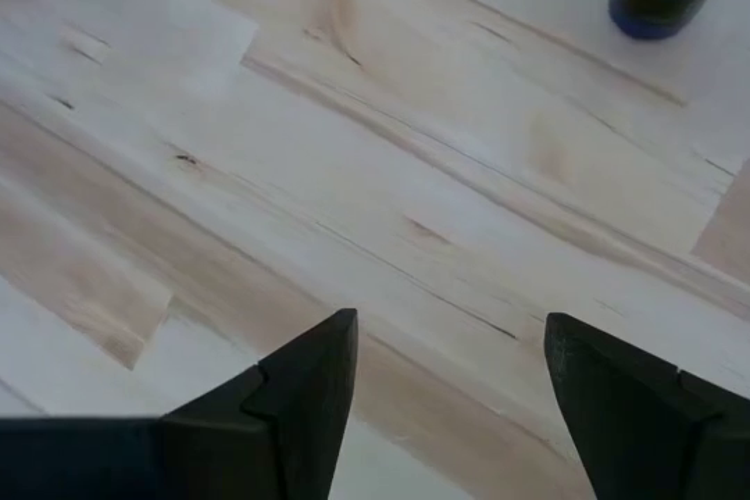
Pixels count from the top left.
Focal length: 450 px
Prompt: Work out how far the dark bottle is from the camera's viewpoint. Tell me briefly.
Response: The camera is 17.5 cm from the dark bottle.

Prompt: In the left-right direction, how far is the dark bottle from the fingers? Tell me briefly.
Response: 8.6 cm to the right, roughly.

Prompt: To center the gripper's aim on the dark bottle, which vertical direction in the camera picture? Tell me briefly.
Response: Go up.

